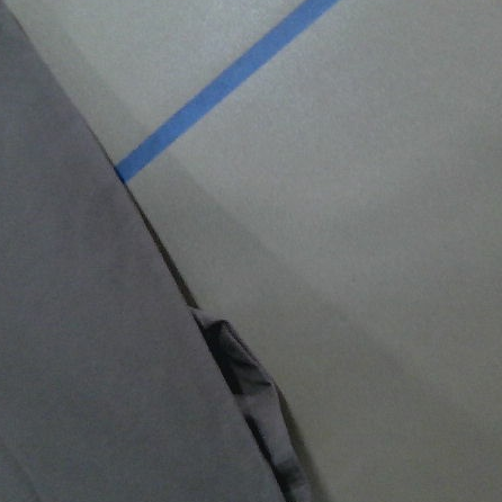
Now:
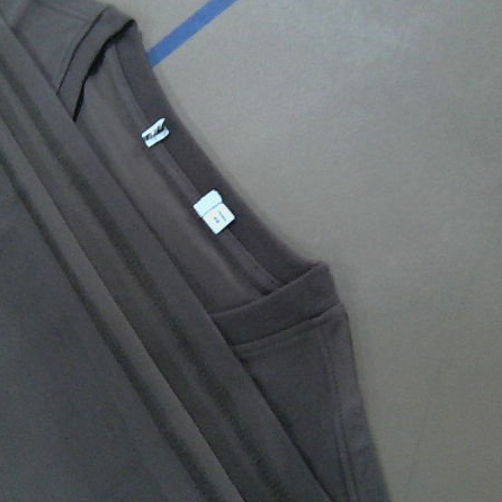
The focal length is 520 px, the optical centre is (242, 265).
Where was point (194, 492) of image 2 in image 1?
out of view
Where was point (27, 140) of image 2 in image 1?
out of view
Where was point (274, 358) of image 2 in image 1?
out of view
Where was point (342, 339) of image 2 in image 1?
out of view
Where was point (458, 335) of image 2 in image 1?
out of view
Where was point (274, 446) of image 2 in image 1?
out of view
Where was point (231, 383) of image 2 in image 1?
out of view
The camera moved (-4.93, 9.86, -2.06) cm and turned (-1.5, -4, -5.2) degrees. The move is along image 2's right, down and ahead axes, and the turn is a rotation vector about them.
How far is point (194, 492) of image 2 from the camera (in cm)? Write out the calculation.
In image 1: out of view, so can't triangulate
Estimated depth ≈ 23.3 cm
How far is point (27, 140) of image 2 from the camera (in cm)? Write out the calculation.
In image 1: out of view, so can't triangulate
Estimated depth ≈ 28.9 cm
